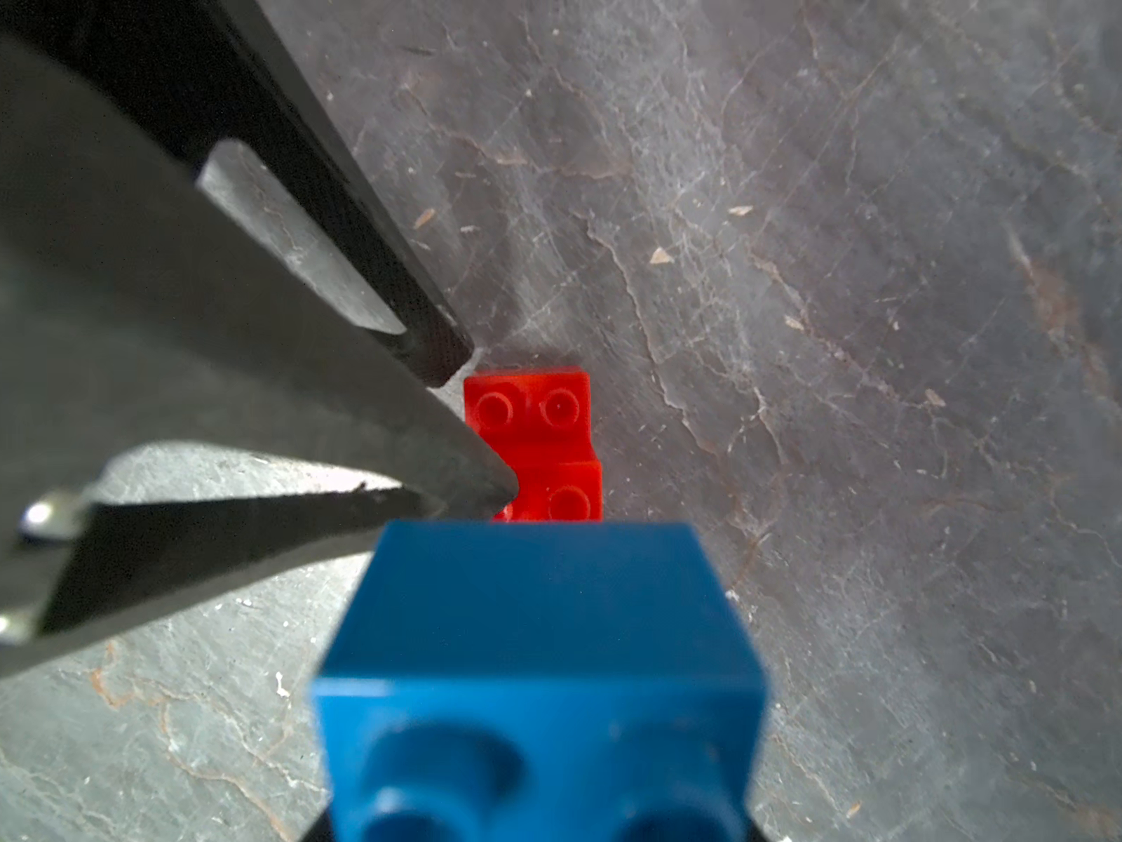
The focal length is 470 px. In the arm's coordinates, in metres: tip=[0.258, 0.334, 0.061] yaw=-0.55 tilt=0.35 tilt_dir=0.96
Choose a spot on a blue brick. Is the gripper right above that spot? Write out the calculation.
Blue brick: at (571, 717)
Going straight down, the gripper lands at: (529, 566)
Offset right in the image ≈ 0.002 m
Offset up in the image ≈ 0.035 m (measured parallel to the ground, though from here the point appears below the landing spot)
Image right, in the arm's axes = (cos(yaw), sin(yaw)) = (cos(-0.55), sin(-0.55)) = (0.853, -0.523)
Image up, in the arm's axes = (-sin(yaw), cos(yaw)) = (0.523, 0.853)
Move = offset right * image right + offset up * image up = 0.002 * (0.853, -0.523) + 0.035 * (0.523, 0.853) = (0.020, 0.029) m
Target = tip + move = (0.258, 0.334) + (0.020, 0.029) = (0.278, 0.363) m
Distance to move = sqrt(0.020^2 + 0.029^2) = 0.035 m
Lined up (within 0.02 m)? 0.035 >= 0.02, so no
